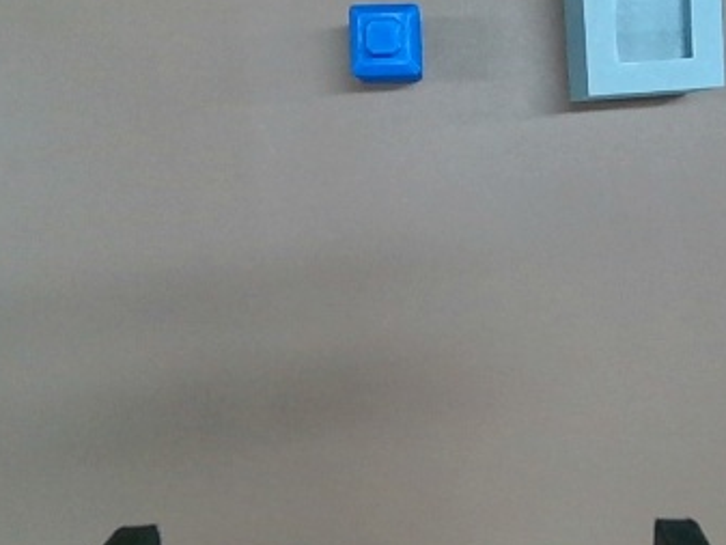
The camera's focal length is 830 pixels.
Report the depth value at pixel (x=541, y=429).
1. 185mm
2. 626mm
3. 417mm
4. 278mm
2. 626mm
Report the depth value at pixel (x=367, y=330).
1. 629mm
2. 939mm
1. 629mm
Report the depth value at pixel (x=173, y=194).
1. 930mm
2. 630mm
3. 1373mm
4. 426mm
2. 630mm
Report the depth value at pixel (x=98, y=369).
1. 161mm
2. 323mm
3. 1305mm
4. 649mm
4. 649mm
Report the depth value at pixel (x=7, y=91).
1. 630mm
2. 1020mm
1. 630mm
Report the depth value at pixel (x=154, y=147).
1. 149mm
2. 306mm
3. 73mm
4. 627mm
4. 627mm
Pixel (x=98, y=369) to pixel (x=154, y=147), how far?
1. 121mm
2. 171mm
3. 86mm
2. 171mm
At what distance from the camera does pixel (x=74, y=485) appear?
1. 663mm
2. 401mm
1. 663mm
